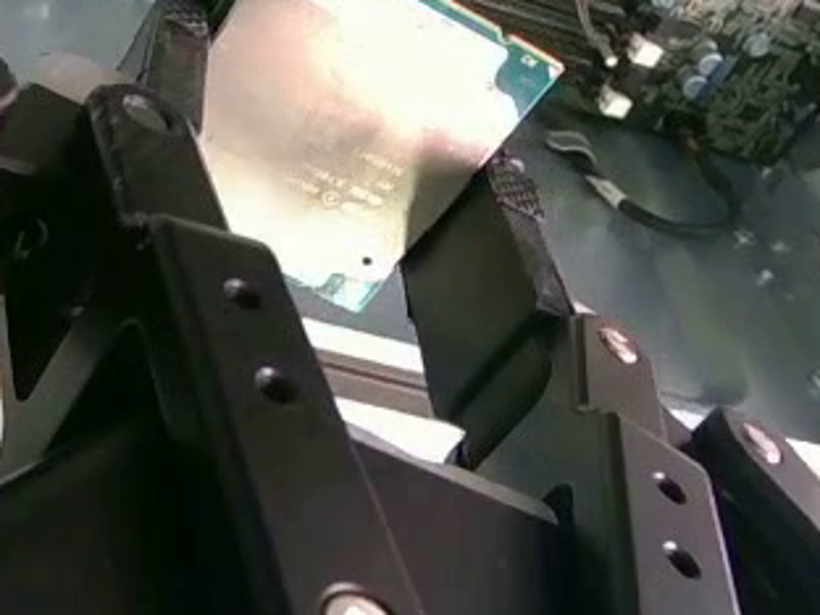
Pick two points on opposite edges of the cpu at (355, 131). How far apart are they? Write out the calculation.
True size ≈ 4.3 cm
Edge pixels: (211, 48), (459, 191)
Size in the image = √((459 − 211)² + (191 − 48)²) = 286 px
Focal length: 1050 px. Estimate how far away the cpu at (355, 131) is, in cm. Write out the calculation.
Depth = focal length × true size / size in the image = 1050 × 4.3 / 286 = 15.8 cm
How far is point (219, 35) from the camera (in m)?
0.14
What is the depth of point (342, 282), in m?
0.16
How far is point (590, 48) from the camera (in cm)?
33.8
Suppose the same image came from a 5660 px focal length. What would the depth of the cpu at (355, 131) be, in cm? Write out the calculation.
Depth = focal length × true size / size in the image = 5660 × 4.3 / 286 = 85.1 cm
